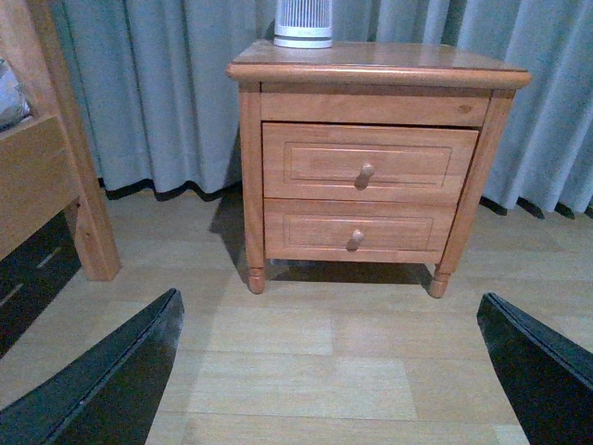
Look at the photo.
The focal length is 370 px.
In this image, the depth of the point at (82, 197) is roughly 70 cm.
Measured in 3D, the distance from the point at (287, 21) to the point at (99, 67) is 53 cm.
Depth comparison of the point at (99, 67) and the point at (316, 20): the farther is the point at (99, 67).
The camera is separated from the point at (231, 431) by 57 cm.
